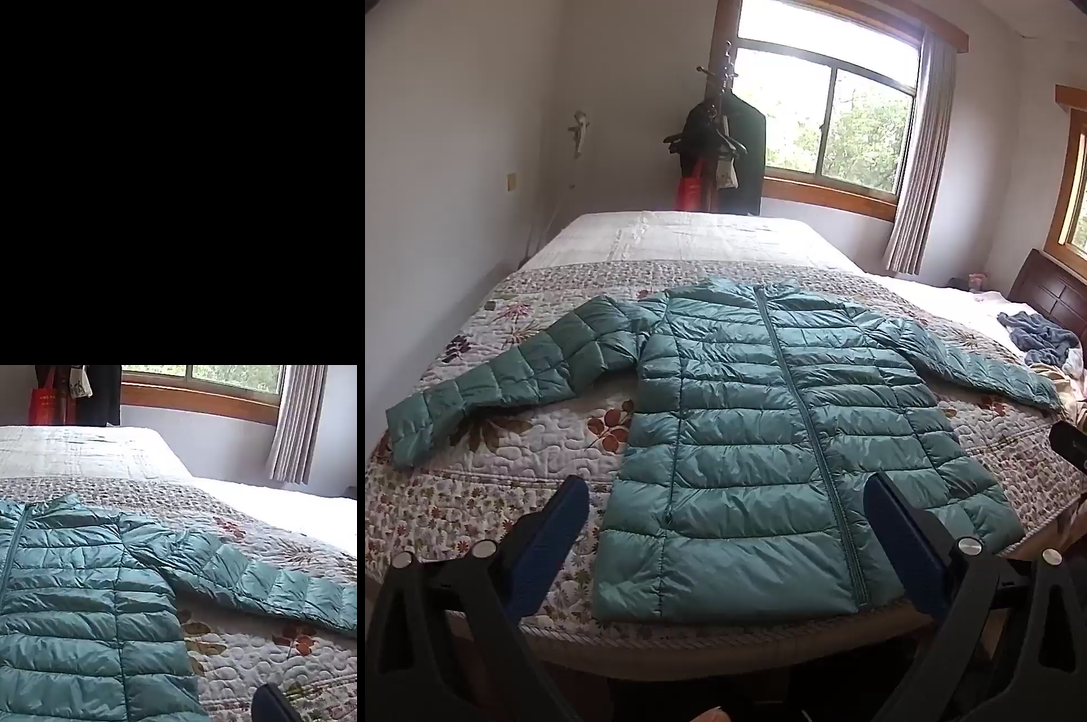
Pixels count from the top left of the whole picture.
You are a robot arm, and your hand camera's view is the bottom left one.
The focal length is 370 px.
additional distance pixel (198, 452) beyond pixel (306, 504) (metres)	0.46
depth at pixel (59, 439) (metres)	1.24
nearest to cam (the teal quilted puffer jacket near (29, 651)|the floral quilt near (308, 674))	teal quilted puffer jacket
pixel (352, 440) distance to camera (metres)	2.56
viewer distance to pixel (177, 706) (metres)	0.32
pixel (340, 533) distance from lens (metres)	1.74
